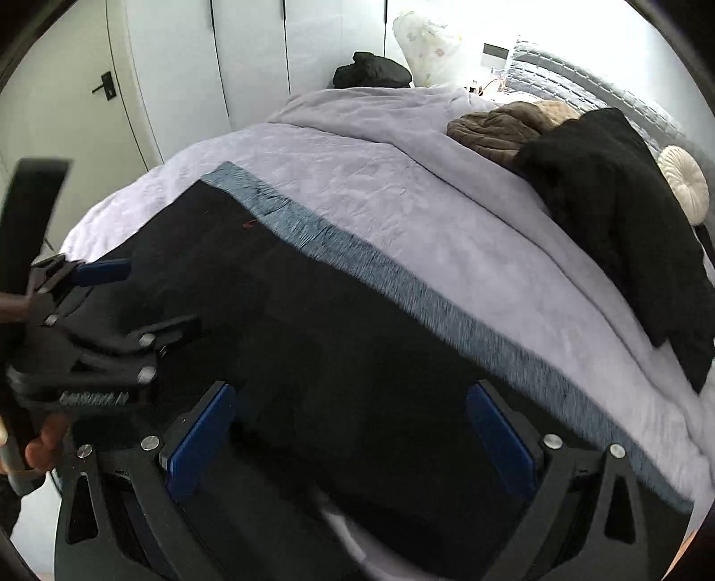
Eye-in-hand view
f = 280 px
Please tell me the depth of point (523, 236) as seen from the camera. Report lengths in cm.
27.8

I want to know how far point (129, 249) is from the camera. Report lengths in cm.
25.2

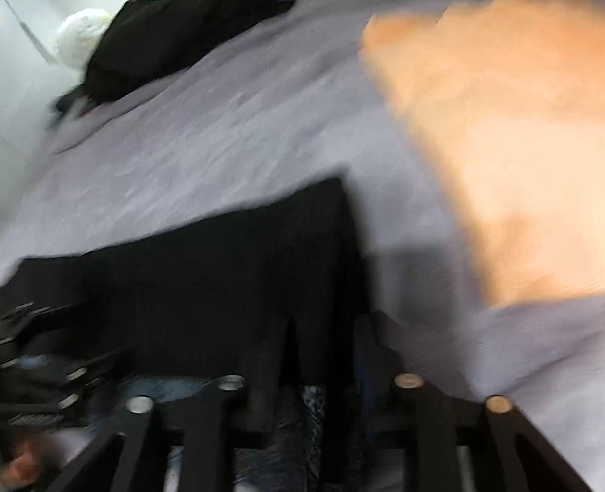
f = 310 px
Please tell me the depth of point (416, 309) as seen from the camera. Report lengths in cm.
12.4

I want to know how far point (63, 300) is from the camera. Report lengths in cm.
22.9

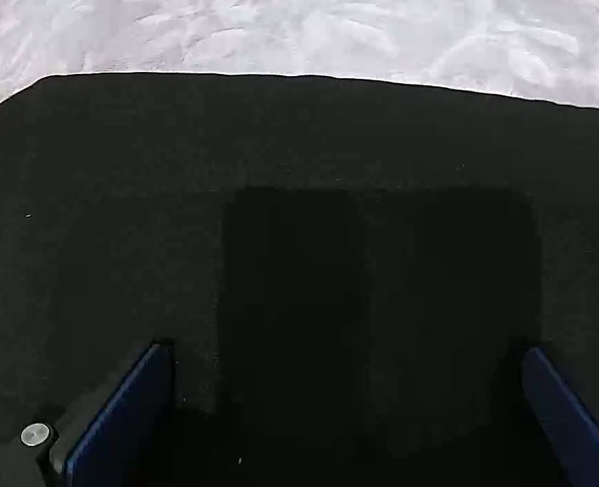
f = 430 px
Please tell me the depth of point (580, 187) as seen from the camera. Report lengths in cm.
11.4

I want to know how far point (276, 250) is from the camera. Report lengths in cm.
11.7

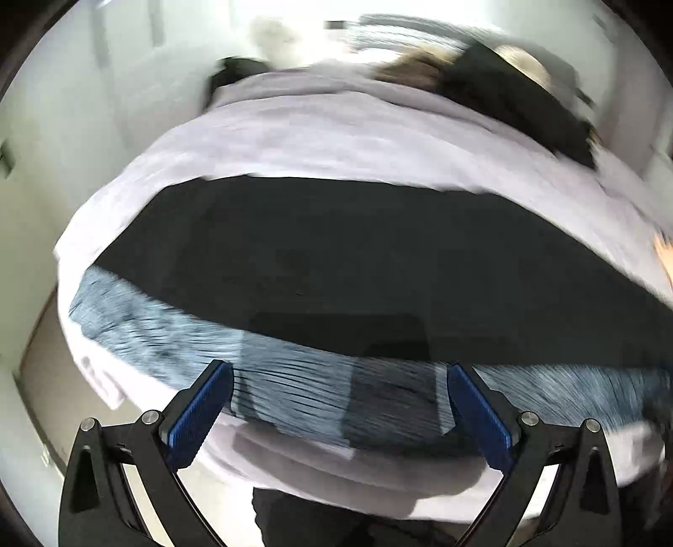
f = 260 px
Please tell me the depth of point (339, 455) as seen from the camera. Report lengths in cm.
9.3

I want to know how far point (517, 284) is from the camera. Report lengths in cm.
14.2

